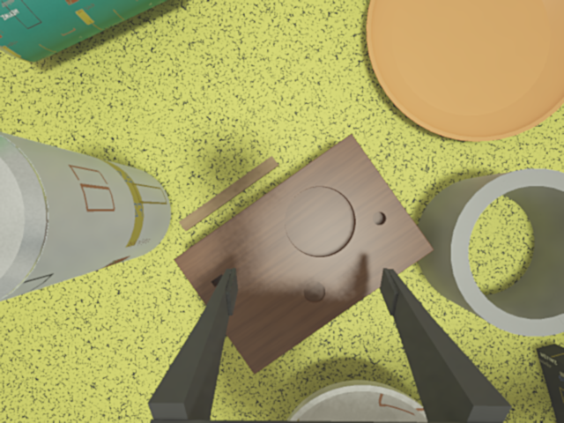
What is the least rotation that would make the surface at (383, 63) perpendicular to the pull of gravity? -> About 27°.
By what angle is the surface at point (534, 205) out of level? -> About 90°.
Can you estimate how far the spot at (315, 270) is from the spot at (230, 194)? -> About 8 cm.
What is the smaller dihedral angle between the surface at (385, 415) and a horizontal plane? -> About 0°.
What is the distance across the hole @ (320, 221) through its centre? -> About 4 cm.
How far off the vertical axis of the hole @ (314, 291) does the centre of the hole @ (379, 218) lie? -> About 6 cm.
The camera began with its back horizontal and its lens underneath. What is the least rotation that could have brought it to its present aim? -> About 1°.
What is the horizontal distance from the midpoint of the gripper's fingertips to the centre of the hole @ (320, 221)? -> About 3 cm.
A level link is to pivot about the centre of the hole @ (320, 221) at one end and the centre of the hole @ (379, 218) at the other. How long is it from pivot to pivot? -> About 4 cm.
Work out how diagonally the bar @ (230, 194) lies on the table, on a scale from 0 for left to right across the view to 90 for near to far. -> About 35°.
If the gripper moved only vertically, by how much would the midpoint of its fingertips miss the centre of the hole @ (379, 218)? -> About 5 cm.
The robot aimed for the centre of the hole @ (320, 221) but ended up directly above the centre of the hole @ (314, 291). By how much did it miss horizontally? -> About 4 cm.
